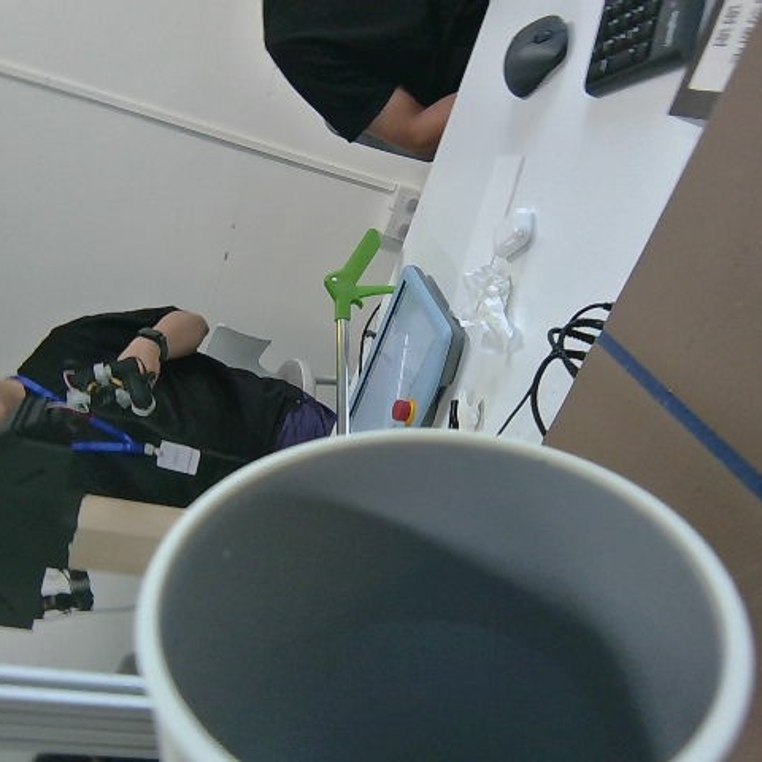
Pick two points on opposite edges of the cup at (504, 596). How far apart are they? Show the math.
Actual size ≈ 8.8 cm
Opposite edges: (140, 596), (738, 596)
Apparent size = 738 − 140 = 598 px
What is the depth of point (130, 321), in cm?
158.6
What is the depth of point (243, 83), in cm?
218.3
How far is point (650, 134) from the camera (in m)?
0.654
